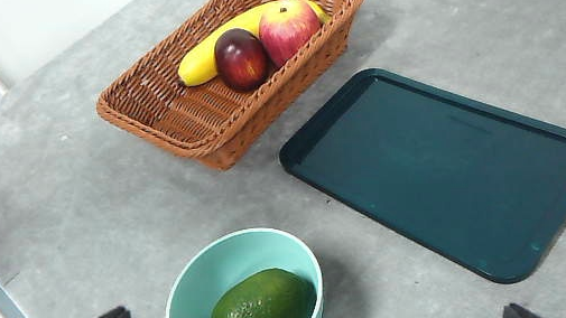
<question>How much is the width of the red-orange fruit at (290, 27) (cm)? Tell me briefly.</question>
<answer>7.0 centimetres</answer>
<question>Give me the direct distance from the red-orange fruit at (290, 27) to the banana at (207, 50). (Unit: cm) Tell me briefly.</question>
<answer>About 10.9 centimetres, straight-line.</answer>
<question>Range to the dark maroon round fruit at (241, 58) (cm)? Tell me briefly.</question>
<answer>55.6 centimetres, roughly.</answer>
